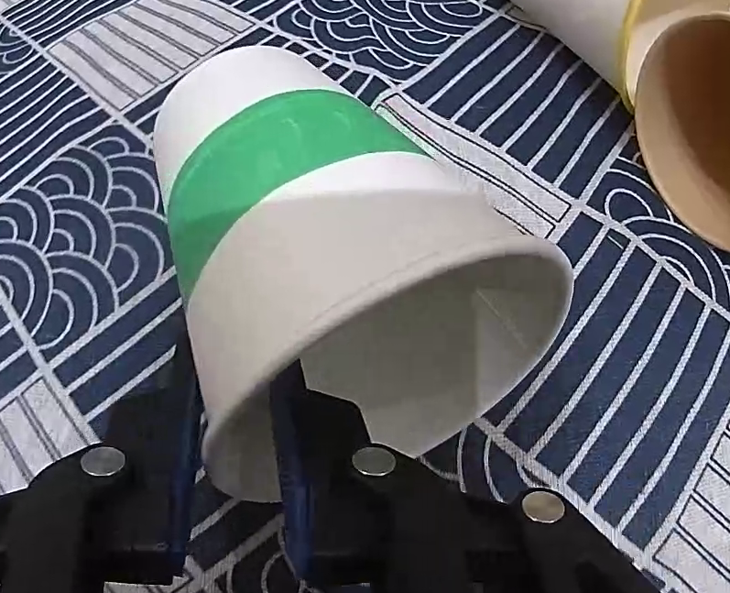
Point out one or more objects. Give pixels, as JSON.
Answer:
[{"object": "green band", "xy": [280, 142]}]

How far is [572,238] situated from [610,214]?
0.017 metres

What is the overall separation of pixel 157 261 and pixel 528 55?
0.159 metres

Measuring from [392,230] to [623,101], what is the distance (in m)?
0.137

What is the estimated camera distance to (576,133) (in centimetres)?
18.1

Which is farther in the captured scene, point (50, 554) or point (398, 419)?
point (398, 419)

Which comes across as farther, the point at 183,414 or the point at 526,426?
the point at 526,426

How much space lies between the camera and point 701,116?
0.538ft

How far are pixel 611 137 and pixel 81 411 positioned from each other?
190 millimetres

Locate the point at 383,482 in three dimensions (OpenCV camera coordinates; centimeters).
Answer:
(0.4, 2.7, 8.0)

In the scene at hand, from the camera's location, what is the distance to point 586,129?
0.181 m

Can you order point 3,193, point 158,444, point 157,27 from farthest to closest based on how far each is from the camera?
point 157,27 → point 3,193 → point 158,444

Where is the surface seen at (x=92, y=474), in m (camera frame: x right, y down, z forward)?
(-0.038, 0.027, 0.073)

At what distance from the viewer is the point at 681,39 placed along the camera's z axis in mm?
138

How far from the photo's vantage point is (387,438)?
13.1 cm

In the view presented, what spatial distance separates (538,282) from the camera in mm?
115

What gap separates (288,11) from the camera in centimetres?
22.0

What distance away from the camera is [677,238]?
0.529ft
